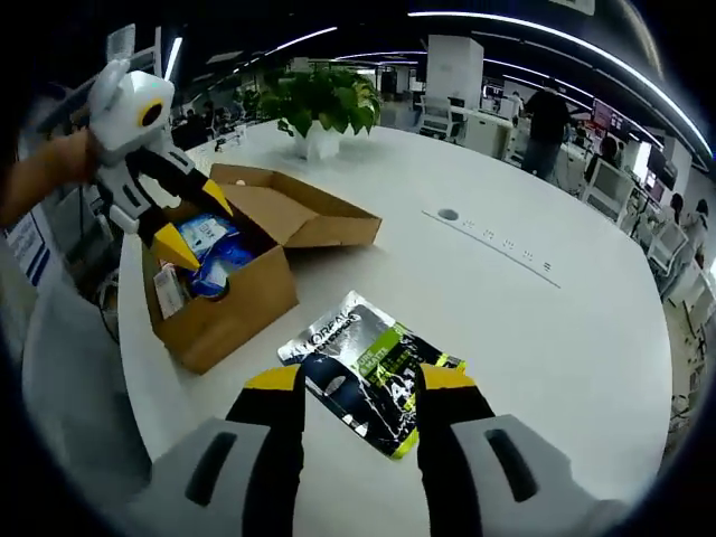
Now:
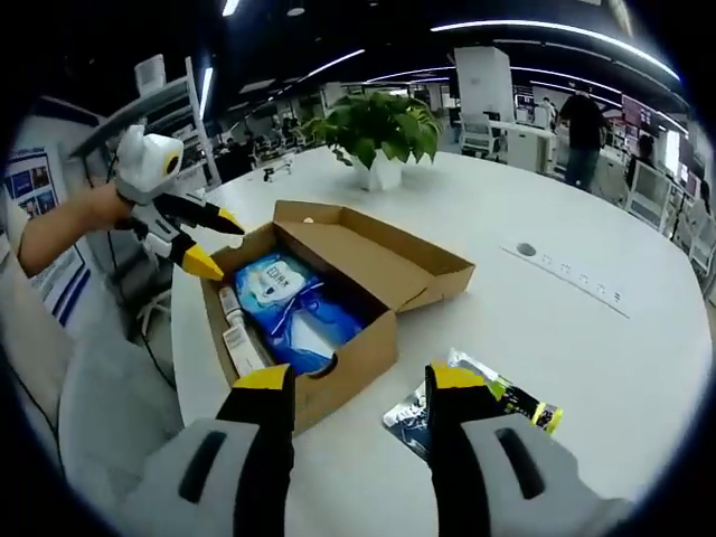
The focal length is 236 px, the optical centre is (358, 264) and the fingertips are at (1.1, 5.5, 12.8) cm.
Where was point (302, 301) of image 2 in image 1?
[220, 248]
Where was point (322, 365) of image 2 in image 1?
[218, 291]
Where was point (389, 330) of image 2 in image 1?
[280, 265]
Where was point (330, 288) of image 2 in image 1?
[245, 236]
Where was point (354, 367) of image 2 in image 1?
[248, 300]
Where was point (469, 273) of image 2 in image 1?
[375, 226]
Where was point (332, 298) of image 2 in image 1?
[246, 245]
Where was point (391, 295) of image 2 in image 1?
[285, 236]
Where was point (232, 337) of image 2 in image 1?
[160, 278]
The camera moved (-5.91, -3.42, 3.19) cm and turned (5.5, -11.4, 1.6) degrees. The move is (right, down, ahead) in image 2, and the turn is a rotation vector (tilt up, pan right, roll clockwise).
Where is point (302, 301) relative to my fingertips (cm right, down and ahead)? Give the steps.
Same point in image 1: (220, 248)
Lens distortion: too large to triangulate
Depth by eye ≈ 27.9 cm
Right of the camera ≈ -6.9 cm
Down from the camera ≈ 4.5 cm
From the fingertips = (right, down, depth) - fingertips = (-6.9, 4.5, 27.9) - (1.1, 5.5, 12.8) = (-8.0, -1.0, 15.1) cm
Between the fingers? no
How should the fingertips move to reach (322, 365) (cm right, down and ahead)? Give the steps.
Same point in image 1: (218, 291)
Lens distortion: significant, but it mostly cancels in the depth
With the camera's turn undone = (218, 291) rotated by (-5.5, 11.4, -1.6) degrees = (275, 314)
Parallax in y = 314 - 365 = -51 px
Pixels from centre = 314 - 264 = 50 px
Depth = (focal length * move down - pixels from centre * move ahead) / parallax = (236 * (-3.42) - 50 * 3.19) / (-51) = (-807.12 - 159.5) / (-51) = -966.62 / (-51) = 19.0 cm
Right of the camera ≈ -3.1 cm
Down from the camera ≈ 8.7 cm
From the fingertips = (right, down, depth) - fingertips = (-3.1, 8.7, 19.0) - (1.1, 5.5, 12.8) = (-4.2, 3.2, 6.2) cm
Between the fingers? no
